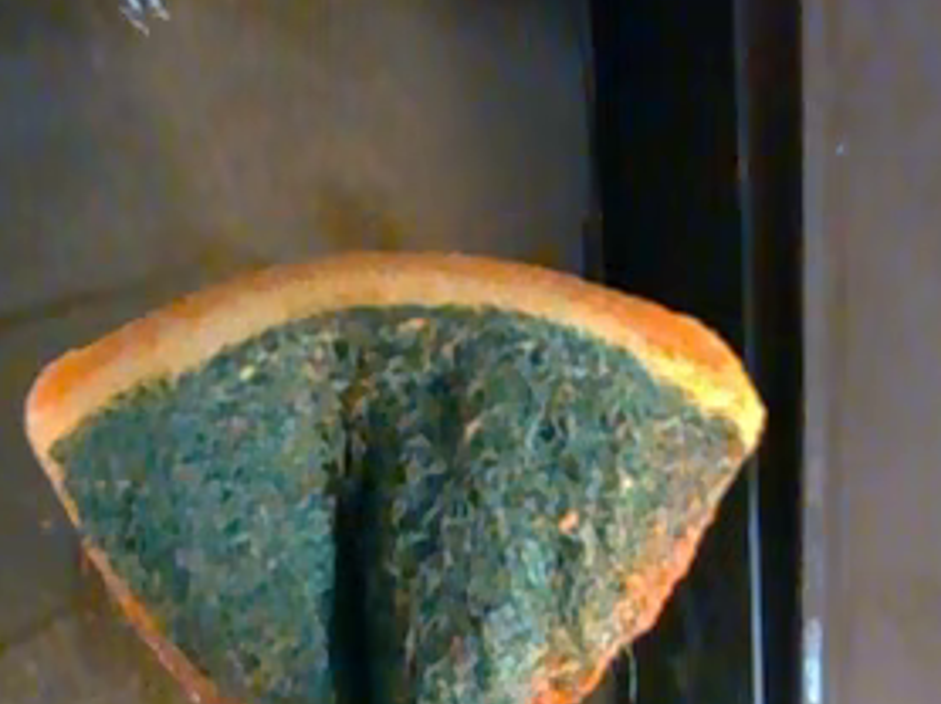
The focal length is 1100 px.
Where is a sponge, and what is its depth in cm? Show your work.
Location: (390, 455)
Edges: (214, 703), (733, 358)
Size in the image = √((733 - 214)² + (703 - 358)²) = 623 px
Physical size ≈ 5.1 cm
Depth = focal length · physical size / size in the image = 1100 · 5.1 / 623 = 9.0 cm
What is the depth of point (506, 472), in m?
0.08
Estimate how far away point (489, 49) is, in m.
0.17
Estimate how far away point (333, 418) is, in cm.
8.4
